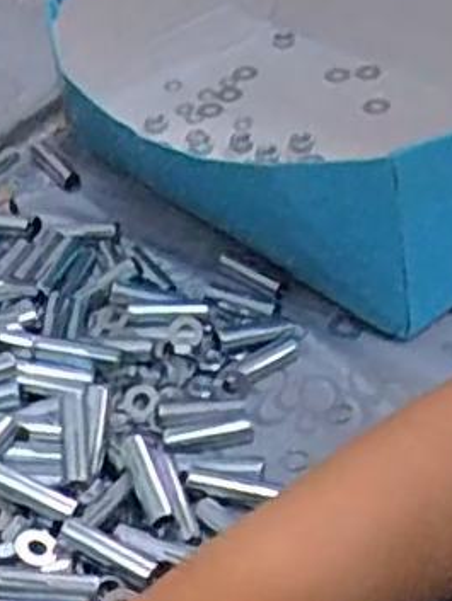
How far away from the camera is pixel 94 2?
59.4cm

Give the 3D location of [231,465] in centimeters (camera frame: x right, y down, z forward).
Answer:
(0.2, 7.0, 41.8)

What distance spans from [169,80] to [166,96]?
11 mm

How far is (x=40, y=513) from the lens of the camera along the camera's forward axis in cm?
38.8

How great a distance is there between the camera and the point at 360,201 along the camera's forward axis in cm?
43.2

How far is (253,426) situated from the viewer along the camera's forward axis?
17.14 inches

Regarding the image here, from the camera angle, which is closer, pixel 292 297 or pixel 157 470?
pixel 157 470

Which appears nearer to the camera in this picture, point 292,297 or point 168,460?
point 168,460

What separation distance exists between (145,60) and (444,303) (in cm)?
27.7

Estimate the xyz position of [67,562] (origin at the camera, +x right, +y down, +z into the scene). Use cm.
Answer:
(-6.0, 10.0, 37.2)

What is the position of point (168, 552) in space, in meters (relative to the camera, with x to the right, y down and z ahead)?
(-0.022, 0.098, 0.379)

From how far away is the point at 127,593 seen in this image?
0.369 metres

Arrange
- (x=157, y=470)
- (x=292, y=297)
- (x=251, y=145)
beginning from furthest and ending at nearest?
1. (x=251, y=145)
2. (x=292, y=297)
3. (x=157, y=470)

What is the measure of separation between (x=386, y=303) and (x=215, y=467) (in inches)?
4.65

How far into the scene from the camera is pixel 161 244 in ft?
1.802

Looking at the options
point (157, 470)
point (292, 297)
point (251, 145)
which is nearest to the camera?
point (157, 470)

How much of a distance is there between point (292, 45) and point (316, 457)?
1.184ft

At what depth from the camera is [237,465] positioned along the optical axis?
418 millimetres

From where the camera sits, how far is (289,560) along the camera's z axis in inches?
11.53

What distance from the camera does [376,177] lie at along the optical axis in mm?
421

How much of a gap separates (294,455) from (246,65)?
13.31 inches

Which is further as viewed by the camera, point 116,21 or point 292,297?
point 116,21

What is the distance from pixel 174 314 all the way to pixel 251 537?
0.628ft
